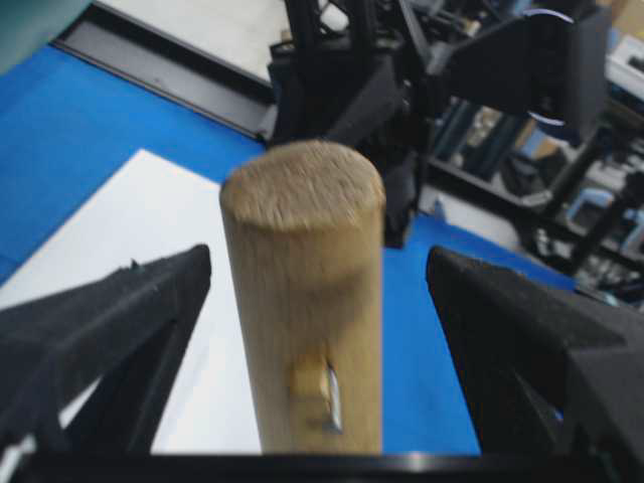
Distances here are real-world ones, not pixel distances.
Now find how far pixel (572,98) is from pixel (564,276). Reply in plain English.
495mm or so.

Now find how far pixel (588,248) is from pixel (462,155). Reply in plain English.
1060mm or so.

Now find how far pixel (134,323) is from pixel (610,140). Reply in plain English.
549mm or so.

Guess how far pixel (564,276) is from the lens. Reply in plain English.
771mm.

